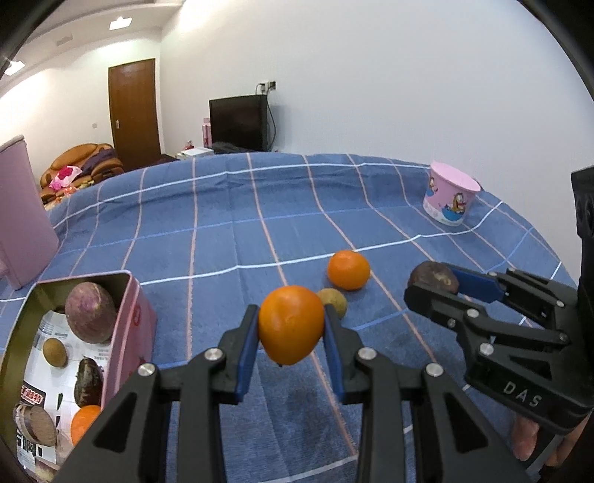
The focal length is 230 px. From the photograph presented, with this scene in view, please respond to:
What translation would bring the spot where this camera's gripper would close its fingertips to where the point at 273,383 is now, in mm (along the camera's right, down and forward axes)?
(-11, 50, 2)

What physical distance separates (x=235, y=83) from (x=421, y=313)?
2161 millimetres

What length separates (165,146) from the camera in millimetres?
3383

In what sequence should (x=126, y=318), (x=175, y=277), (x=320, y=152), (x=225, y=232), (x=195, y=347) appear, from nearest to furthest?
(x=126, y=318) → (x=195, y=347) → (x=175, y=277) → (x=225, y=232) → (x=320, y=152)

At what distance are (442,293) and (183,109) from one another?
11.226ft

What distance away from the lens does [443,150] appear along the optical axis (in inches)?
30.35

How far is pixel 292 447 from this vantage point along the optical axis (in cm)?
9.7

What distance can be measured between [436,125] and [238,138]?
139.9 centimetres

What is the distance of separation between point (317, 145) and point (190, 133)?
83.73 inches

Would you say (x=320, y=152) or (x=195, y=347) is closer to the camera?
(x=195, y=347)

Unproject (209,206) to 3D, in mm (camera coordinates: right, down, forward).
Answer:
(-115, -68, 302)

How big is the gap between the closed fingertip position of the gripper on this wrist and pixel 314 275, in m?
0.092

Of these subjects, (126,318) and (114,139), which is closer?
(126,318)

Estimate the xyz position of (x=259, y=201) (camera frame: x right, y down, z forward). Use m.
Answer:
(-0.045, -0.075, 0.319)

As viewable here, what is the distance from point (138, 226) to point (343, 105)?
47.51 inches

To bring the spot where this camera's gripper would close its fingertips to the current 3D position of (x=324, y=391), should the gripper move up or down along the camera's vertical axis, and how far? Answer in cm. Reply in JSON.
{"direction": "down", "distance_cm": 5.6}

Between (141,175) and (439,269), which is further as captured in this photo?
(141,175)

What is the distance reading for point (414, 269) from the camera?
137 millimetres

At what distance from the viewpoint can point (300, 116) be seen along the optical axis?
127.7 centimetres

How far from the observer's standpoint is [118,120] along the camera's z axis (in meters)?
2.522

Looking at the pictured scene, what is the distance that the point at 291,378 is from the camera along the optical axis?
5.36 inches

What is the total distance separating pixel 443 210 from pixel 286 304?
0.351m

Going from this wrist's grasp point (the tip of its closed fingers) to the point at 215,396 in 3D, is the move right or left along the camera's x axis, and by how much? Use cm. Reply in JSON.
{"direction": "left", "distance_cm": 2.5}

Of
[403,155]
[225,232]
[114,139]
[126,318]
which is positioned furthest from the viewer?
[114,139]

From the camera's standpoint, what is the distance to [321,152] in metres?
1.302

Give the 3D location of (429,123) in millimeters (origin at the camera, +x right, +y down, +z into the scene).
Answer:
(628, -588, 759)

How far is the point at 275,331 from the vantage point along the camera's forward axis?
9.9 cm
